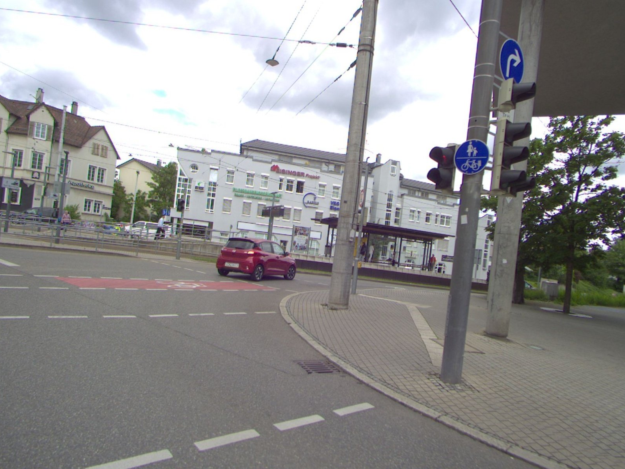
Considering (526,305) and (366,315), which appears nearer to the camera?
(366,315)

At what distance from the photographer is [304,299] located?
33.5 feet

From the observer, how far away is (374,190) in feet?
165

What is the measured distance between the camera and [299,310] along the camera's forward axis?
8579 millimetres

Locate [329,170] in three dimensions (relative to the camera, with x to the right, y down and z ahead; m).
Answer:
(2.09, -7.70, 48.42)

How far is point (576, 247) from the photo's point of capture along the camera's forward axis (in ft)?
56.6

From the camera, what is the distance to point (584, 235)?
18.1 meters

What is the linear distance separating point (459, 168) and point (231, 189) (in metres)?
41.5

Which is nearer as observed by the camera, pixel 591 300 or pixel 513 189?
pixel 513 189

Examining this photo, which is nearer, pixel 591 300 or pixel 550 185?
pixel 550 185

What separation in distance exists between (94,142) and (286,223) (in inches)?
988

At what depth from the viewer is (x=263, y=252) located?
13986mm

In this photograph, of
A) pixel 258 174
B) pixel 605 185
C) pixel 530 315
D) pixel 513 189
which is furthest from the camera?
pixel 258 174

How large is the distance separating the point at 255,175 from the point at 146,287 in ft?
120

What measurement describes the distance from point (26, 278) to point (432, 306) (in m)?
10.7

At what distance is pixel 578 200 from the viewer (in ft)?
56.4

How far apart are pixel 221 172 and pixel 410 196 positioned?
25080 millimetres

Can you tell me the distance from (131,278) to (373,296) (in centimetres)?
754

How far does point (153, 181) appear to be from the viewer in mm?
58767

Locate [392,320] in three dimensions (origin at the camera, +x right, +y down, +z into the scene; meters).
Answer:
(1.74, 1.80, 8.30)

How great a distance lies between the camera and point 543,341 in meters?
8.16

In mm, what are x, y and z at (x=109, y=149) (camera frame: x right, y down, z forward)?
(-25421, -10190, 48732)

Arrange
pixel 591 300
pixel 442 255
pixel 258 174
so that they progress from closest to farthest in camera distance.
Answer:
pixel 591 300 → pixel 258 174 → pixel 442 255
